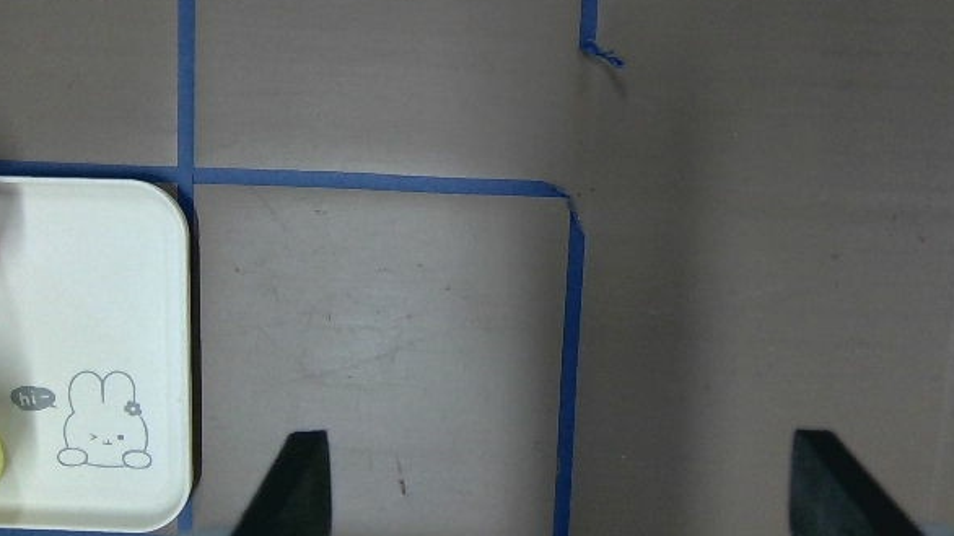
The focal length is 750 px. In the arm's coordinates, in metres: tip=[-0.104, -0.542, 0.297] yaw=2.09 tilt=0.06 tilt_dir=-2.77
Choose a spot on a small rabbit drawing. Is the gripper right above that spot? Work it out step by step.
Small rabbit drawing: pixel (105, 427)
Where the gripper would land: (528, 241)
Offset right in the image ≈ -0.270 m
Offset up in the image ≈ -0.114 m
Image right, in the arm's axes = (cos(yaw), sin(yaw)) = (cos(2.09), sin(2.09)) = (-0.496, 0.868)
Image up, in the arm's axes = (-sin(yaw), cos(yaw)) = (-0.868, -0.496)
Move = offset right × image right + offset up × image up = -0.270 × (-0.496, 0.868) + (-0.114) × (-0.868, -0.496) = (0.233, -0.178) m
Target = tip + move = (-0.104, -0.542) + (0.233, -0.178) = (0.129, -0.720) m
Length of the move = √(0.233² + (-0.178)²) = 0.293 m
Lined up (within 0.02 m)? 0.293 ≥ 0.02, so no
